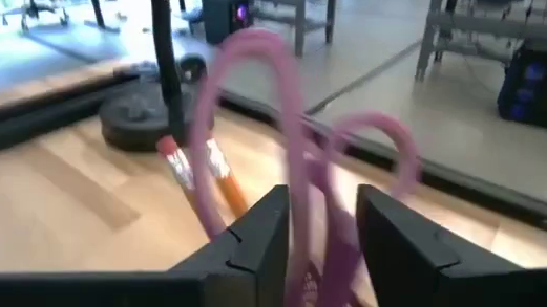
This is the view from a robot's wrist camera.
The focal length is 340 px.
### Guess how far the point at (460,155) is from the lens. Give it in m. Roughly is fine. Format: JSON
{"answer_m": 1.88}

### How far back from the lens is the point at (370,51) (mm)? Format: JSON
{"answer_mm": 3396}

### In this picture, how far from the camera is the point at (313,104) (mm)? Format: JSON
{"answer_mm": 2456}

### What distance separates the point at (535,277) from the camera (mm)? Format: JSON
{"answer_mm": 37}

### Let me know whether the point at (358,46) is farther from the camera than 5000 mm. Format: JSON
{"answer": false}

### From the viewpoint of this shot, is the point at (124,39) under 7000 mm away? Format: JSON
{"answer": true}

